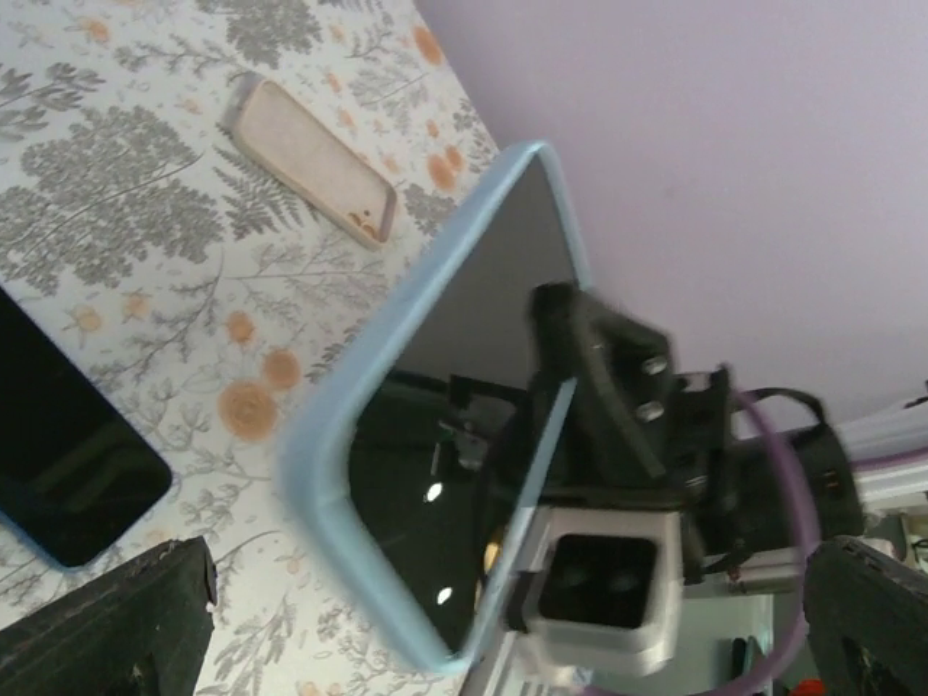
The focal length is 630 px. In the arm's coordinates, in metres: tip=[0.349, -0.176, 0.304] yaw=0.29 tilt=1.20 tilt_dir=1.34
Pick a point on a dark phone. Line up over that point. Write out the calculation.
Dark phone: pixel (13, 415)
Where the gripper would land: (371, 591)
Gap right in the image ~ -0.010 m
Gap up in the image ~ 0.098 m
Image right, in the arm's axes = (cos(yaw), sin(yaw)) = (cos(0.29), sin(0.29)) = (0.958, 0.286)
Image up, in the arm's axes = (-sin(yaw), cos(yaw)) = (-0.286, 0.958)
Move = gap right * image right + gap up * image up = -0.010 * (0.958, 0.286) + 0.098 * (-0.286, 0.958) = (-0.038, 0.091) m
Target = tip + move = (0.349, -0.176) + (-0.038, 0.091) = (0.311, -0.085) m
Distance to move = sqrt((-0.038)**2 + 0.091**2) = 0.099 m
Already lined up (within 0.02 m)? 0.099 >= 0.02, so no
